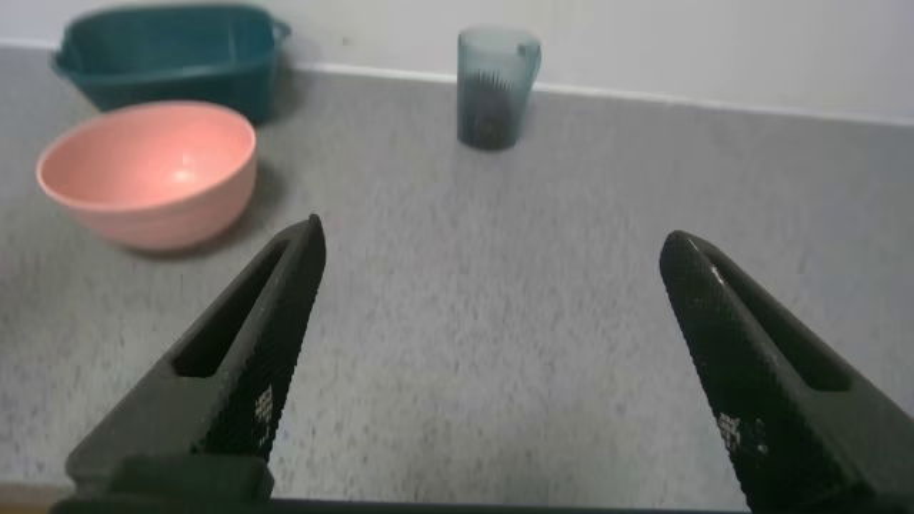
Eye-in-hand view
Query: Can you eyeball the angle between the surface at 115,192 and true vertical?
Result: 35 deg
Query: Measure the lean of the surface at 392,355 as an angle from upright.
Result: 90 deg
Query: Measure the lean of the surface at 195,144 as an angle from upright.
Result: 28 deg
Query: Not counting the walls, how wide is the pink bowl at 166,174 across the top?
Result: 14.0 centimetres
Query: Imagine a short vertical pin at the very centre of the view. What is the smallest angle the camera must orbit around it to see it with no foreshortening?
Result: 43 deg
